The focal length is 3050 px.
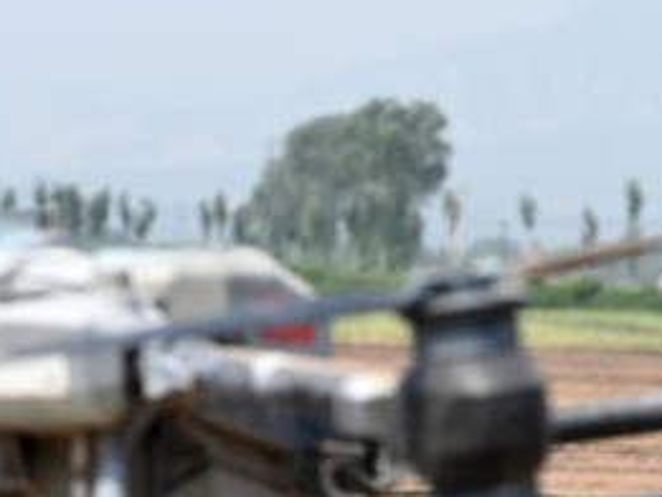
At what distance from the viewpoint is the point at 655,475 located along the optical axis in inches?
876

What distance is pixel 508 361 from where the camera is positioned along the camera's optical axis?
194 inches

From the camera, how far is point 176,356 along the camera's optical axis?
524 cm

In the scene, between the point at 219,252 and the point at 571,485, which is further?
the point at 571,485

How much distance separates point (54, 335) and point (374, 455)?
931 millimetres

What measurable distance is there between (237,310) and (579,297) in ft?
220

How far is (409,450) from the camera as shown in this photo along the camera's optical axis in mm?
4954

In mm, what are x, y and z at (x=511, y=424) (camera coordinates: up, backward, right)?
(-283, -4890, 288)

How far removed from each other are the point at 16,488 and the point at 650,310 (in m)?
70.7

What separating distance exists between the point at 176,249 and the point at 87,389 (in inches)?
23.0

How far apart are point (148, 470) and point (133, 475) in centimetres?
3

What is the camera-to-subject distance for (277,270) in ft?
19.3

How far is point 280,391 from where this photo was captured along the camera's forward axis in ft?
17.1

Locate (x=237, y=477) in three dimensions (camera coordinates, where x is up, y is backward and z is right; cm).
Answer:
(-43, -572, -17)

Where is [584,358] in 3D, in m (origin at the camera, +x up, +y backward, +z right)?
(-1.78, -49.19, 4.09)

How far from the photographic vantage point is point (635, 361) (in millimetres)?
48995

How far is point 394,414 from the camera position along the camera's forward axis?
16.5 feet

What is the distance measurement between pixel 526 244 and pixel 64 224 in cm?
90

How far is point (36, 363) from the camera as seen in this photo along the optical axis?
5.19 metres

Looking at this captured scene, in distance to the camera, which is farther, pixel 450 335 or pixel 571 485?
pixel 571 485
